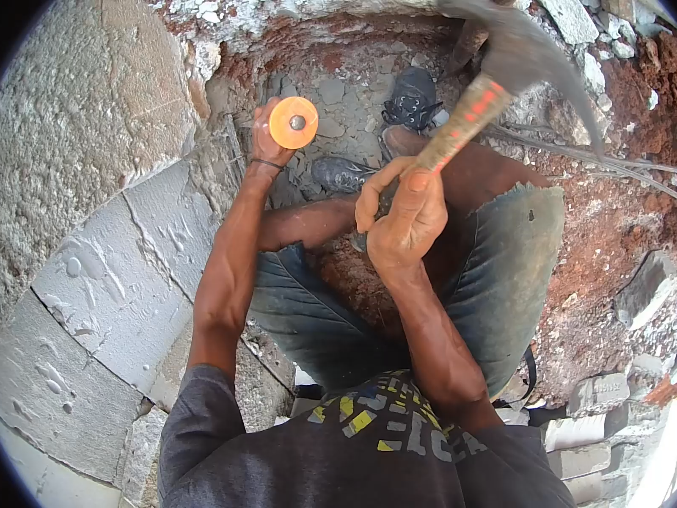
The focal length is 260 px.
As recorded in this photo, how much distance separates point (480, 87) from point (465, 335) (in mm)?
291

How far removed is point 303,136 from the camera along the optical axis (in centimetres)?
34.6

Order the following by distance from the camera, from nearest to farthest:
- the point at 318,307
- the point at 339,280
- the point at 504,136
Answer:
the point at 504,136, the point at 318,307, the point at 339,280

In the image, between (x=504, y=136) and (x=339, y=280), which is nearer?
(x=504, y=136)

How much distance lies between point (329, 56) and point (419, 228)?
54.9cm

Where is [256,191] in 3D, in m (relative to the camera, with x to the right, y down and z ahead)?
(-0.119, -0.090, 0.355)

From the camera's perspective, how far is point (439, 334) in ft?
0.851

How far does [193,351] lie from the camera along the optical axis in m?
0.244

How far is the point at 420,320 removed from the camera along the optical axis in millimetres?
258

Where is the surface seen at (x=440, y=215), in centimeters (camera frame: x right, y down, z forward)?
(7.8, -3.0, 18.8)

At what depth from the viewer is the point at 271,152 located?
1.137 feet

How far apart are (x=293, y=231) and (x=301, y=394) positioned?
521 millimetres

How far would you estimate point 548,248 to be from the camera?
0.627 feet

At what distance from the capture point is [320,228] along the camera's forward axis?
48.5 cm

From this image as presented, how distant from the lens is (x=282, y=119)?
317 mm

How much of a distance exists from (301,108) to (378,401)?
1.255 ft

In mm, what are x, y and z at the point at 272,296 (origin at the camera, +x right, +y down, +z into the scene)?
(-105, 67, 404)

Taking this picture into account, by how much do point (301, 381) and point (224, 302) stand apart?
1.441ft

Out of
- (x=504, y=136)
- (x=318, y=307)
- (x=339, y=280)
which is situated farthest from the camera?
(x=339, y=280)

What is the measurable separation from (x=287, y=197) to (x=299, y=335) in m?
0.424

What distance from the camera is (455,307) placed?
0.305 meters

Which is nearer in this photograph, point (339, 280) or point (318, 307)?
point (318, 307)
